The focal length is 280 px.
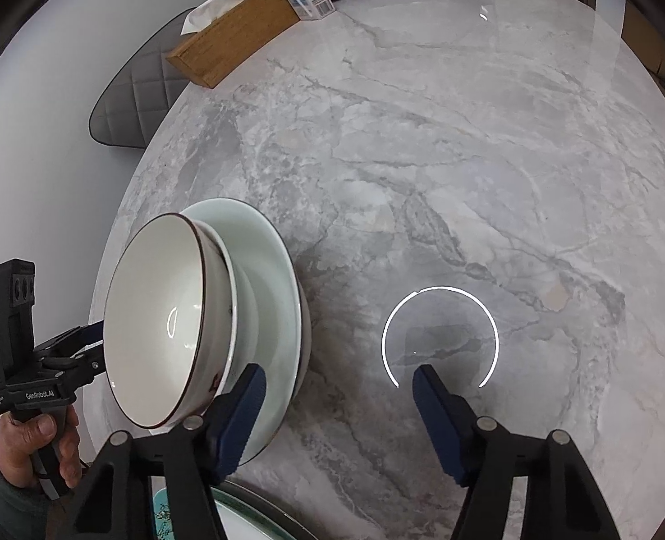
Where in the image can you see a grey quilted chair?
(128,102)

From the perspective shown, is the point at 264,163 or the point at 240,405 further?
the point at 264,163

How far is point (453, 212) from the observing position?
0.526 feet

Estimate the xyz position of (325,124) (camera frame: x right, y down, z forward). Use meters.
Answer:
(-0.006, -0.129, 0.222)

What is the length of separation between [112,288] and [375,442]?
7.89 inches

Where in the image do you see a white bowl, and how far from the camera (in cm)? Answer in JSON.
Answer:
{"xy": [156, 318], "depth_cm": 14.7}

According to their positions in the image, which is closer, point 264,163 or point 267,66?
point 264,163

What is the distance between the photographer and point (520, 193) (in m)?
0.146

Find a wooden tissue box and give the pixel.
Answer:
[232, 40]

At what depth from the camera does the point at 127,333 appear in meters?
0.142

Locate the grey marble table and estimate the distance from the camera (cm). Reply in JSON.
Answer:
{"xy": [472, 142], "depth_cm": 16.7}

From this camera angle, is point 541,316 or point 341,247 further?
point 341,247

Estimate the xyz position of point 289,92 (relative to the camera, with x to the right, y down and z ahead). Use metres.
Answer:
(-0.047, -0.199, 0.260)

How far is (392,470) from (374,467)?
0.012m

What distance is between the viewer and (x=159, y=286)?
147 mm

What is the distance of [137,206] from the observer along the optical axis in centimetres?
33.3

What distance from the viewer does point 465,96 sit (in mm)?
179

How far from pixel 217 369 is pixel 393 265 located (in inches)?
4.52

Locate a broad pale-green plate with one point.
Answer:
(268, 274)

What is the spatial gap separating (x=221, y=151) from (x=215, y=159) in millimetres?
11

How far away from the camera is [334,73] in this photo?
0.243 metres

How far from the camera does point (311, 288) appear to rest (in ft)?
0.600
